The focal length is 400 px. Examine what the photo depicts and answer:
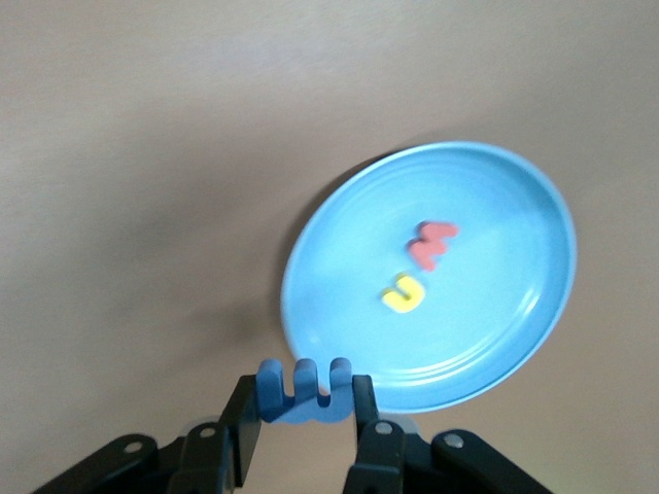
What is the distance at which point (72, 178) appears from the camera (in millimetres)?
223

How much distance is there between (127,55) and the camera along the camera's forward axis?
8.05 inches

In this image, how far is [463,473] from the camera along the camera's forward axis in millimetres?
96

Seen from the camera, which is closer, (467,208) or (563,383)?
(467,208)

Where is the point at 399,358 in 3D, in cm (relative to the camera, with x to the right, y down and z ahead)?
(5.1, 8.3, 30.0)

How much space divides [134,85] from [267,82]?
0.07 m

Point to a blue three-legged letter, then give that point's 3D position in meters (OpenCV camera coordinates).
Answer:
[298,379], at (-0.012, 0.048, 0.147)

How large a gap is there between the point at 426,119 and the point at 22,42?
21.7 centimetres

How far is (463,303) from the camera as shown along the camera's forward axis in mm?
290

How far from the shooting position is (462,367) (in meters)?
0.31

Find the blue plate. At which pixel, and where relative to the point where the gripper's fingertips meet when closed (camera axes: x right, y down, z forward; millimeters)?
(494, 205), offset (119, -89, 100)

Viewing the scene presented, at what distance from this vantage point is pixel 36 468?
29.3cm

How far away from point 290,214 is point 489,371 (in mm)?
193

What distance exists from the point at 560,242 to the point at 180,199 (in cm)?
24.7

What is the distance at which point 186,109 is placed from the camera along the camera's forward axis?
219 millimetres

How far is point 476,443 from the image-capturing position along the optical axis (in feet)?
0.35

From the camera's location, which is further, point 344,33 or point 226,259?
point 226,259

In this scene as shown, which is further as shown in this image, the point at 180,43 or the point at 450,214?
the point at 450,214

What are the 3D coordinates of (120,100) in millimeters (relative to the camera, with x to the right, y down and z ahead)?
(-113, -80, 212)

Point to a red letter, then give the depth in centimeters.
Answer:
(432,244), 26.3 centimeters
